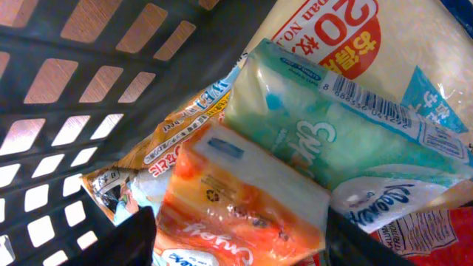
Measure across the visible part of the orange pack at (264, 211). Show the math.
Real size ≈ 5.2 cm
Endpoints: (172, 175), (324, 235)
Apparent size = √((324 - 172)² + (235 - 175)²) = 163 px
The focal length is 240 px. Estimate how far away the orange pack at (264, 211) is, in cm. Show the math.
Distance from the camera = focal length × real size / apparent size = 240 × 5.2 / 163 = 7.7 cm
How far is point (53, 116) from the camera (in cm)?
11.4
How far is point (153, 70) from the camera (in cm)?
13.3
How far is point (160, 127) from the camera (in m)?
0.134
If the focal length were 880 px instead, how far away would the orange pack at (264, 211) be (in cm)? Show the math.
Distance from the camera = focal length × real size / apparent size = 880 × 5.2 / 163 = 28.1 cm
